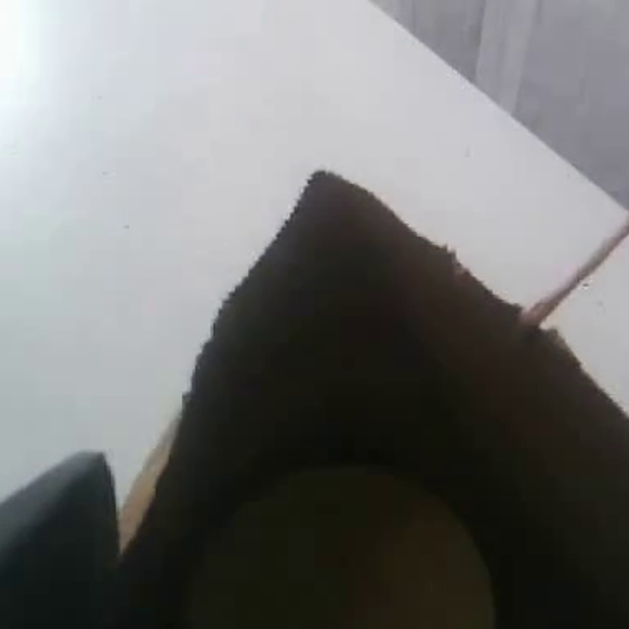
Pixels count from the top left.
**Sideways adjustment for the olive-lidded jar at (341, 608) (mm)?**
left by 13 mm

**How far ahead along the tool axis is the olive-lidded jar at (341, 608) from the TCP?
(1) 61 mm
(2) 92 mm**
(2)

